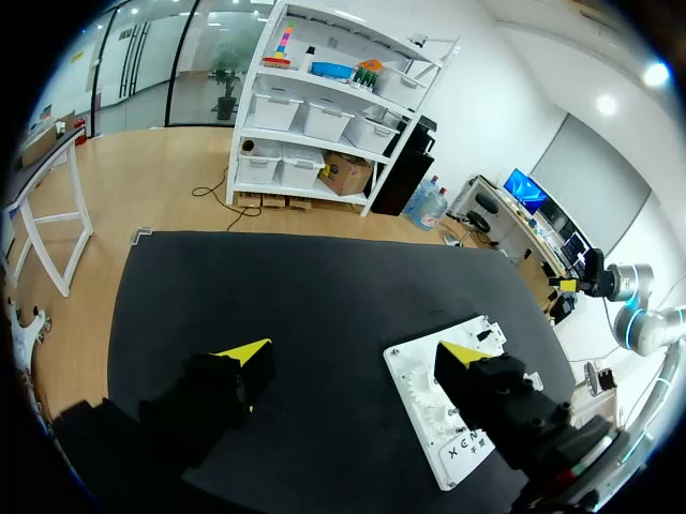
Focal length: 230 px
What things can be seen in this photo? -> A black table, a white panel with gears, black grippers with yellow tips, a white robot arm, shelves with plastic bins, a cardboard box, water bottles, a potted plant and a desk with a monitor.
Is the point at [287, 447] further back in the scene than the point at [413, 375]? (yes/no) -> No.
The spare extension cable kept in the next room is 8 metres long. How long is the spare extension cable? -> 8 metres.
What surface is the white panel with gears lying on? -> A black tabletop.
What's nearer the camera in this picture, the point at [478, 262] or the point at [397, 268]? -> Going with the point at [397, 268].
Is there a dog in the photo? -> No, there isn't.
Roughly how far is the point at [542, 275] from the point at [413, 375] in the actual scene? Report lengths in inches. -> Straight line: 69.2 inches.
